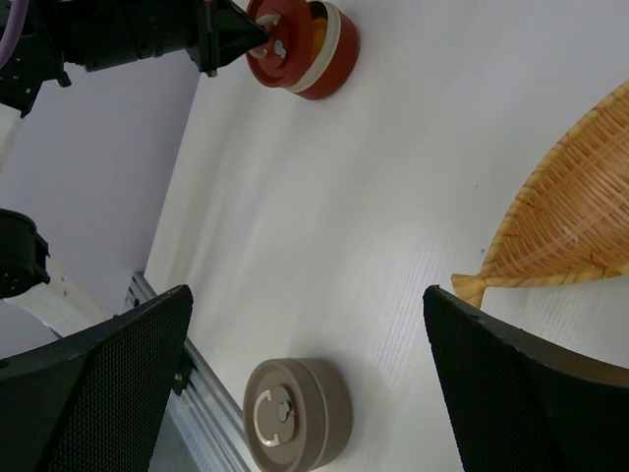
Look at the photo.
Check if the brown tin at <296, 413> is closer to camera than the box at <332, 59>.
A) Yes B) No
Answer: A
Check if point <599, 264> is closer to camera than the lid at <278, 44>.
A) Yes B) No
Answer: A
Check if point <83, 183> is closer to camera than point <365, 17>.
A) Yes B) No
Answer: B
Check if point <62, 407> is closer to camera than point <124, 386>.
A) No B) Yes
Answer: B
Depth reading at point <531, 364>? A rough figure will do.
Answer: 3 in
